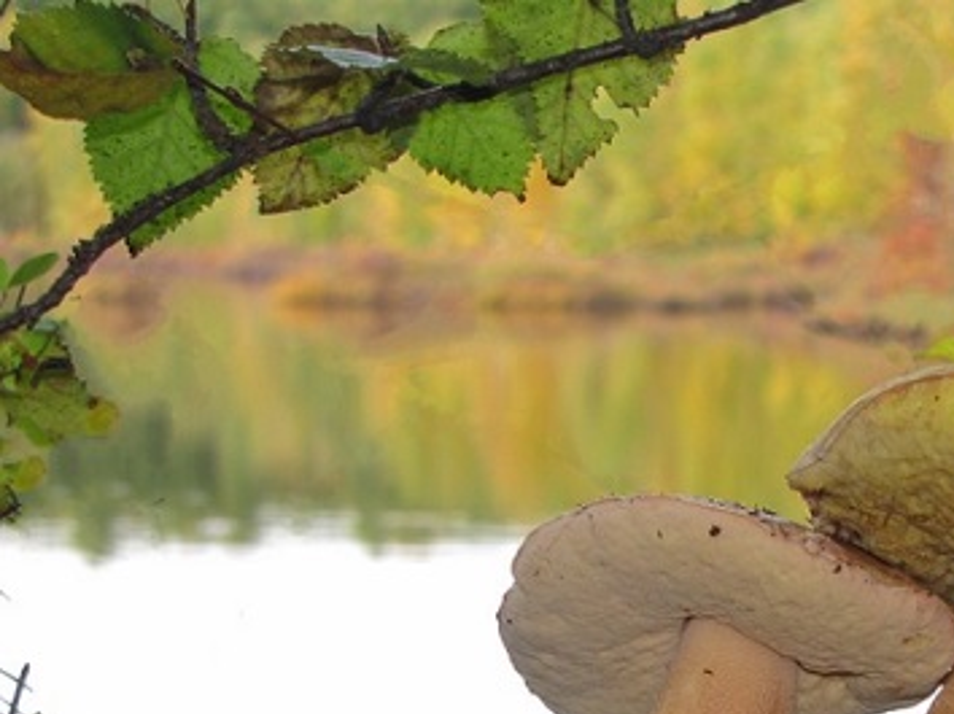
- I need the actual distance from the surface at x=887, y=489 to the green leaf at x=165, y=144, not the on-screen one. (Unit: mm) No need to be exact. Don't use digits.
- one hundred seventy-nine millimetres
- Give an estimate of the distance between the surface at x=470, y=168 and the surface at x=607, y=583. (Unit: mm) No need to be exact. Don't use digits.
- one hundred six millimetres
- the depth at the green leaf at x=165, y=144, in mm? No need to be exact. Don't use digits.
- five hundred thirty-eight millimetres
